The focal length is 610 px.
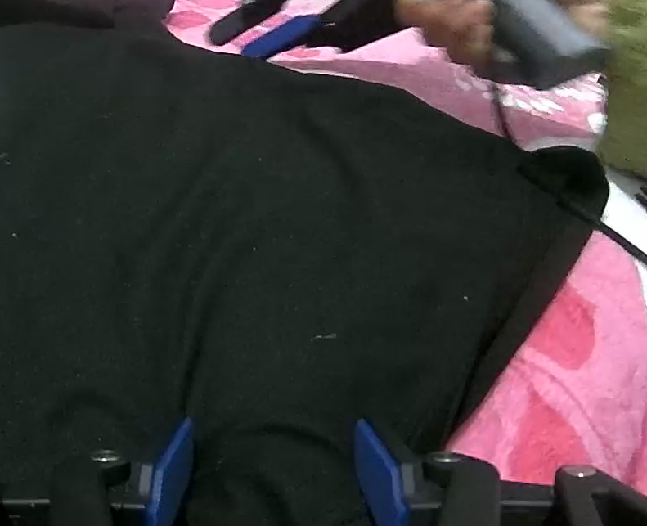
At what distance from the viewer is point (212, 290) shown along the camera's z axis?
7.37 inches

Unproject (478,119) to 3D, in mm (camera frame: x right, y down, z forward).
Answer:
(93, -86, 349)

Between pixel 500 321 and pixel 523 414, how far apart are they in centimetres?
3.7

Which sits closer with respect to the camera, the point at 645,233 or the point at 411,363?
the point at 411,363

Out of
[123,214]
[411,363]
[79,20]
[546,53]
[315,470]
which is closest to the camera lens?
[315,470]

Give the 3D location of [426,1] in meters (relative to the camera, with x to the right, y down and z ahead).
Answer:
(0.056, -0.137, 0.296)

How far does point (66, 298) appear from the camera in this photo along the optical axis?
0.18 metres

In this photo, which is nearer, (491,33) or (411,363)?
(411,363)

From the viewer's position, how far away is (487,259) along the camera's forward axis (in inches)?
8.71

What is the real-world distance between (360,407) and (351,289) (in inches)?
1.92

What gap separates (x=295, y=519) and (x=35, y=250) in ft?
0.42

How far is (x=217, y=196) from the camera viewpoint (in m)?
0.23

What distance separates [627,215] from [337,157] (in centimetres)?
14.6

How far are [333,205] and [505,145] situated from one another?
123 mm

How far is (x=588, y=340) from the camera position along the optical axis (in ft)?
0.67

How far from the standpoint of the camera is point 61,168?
0.784 ft

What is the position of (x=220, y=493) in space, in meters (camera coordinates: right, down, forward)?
(-0.024, 0.054, 0.135)

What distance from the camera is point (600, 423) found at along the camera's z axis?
0.18m

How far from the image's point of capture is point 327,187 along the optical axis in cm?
24.7

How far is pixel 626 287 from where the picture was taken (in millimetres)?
232

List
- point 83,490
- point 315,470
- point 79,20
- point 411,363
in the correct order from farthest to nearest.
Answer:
point 79,20
point 411,363
point 315,470
point 83,490

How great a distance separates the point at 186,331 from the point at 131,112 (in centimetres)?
15.9

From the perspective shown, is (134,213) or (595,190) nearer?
(134,213)
